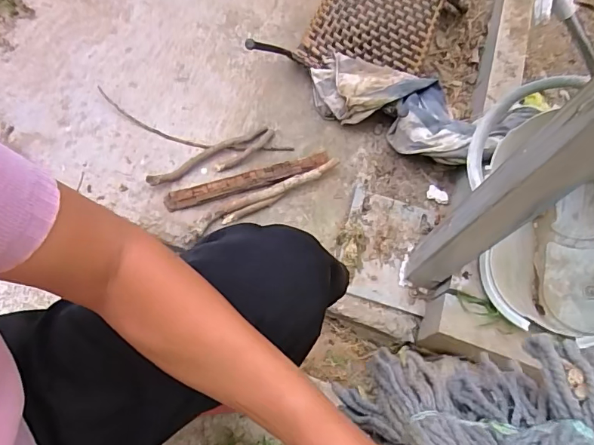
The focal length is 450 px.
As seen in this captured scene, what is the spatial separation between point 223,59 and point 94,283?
892mm

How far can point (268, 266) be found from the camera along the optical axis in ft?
1.270

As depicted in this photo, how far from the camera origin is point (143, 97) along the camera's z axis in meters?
1.032

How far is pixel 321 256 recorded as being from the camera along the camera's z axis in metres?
0.427

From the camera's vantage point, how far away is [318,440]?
30.8 centimetres

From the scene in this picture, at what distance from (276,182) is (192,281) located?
0.606 meters

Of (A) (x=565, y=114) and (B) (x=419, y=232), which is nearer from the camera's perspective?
(A) (x=565, y=114)

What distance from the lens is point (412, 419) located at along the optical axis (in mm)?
369

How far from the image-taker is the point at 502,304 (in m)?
0.803

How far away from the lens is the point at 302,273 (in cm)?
39.5

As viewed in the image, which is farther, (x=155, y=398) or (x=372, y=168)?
(x=372, y=168)

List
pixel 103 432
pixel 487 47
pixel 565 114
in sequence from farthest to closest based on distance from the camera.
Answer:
pixel 487 47, pixel 565 114, pixel 103 432

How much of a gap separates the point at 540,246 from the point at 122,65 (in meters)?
1.041

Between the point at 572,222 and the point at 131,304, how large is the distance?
37.44 inches

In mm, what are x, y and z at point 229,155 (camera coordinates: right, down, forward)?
(-146, -144, 964)

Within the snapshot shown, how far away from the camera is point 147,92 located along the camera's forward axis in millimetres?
1041

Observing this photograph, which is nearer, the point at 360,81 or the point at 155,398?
the point at 155,398

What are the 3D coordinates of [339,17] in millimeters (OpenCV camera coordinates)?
(96, -471, 1047)

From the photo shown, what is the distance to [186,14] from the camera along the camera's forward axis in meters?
1.174

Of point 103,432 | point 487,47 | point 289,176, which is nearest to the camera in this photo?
point 103,432

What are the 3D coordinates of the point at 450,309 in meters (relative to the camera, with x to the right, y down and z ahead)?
(0.270, 0.155, 0.819)

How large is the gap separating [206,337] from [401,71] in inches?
35.26

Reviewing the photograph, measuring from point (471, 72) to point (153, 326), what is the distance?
42.51 inches
